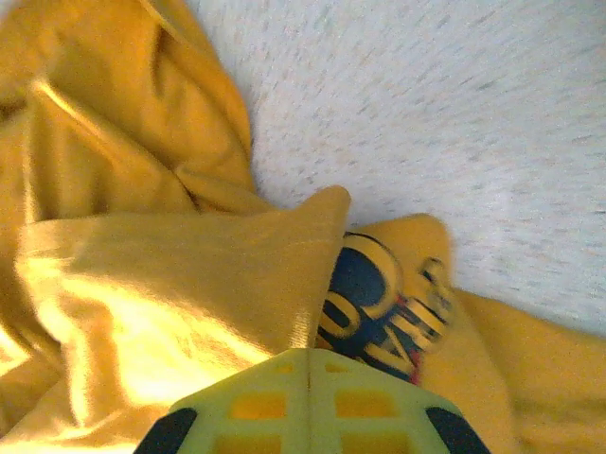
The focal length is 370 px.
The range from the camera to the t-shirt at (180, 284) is 15.2 centimetres.
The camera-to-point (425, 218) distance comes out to 18.0 centimetres.
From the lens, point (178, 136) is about 22.2 centimetres away.
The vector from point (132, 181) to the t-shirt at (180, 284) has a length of 9.2 centimetres.
